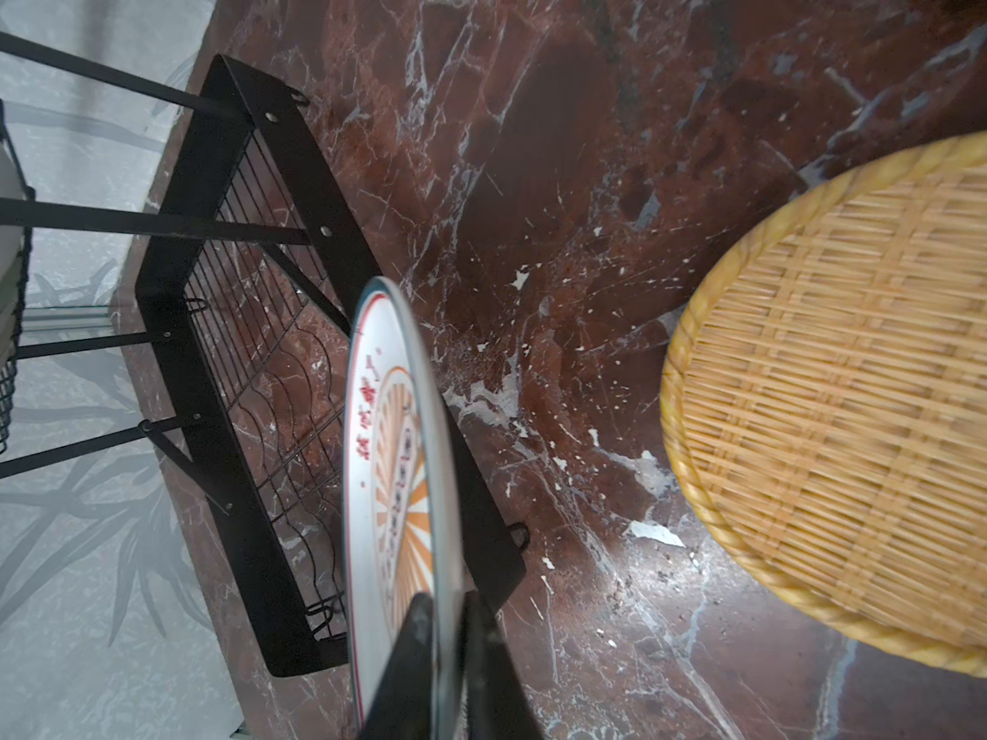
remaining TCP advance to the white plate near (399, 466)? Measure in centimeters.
~7.1 centimeters
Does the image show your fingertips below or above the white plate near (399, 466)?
Below
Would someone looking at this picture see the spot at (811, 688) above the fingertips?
No
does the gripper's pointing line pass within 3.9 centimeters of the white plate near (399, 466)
Yes
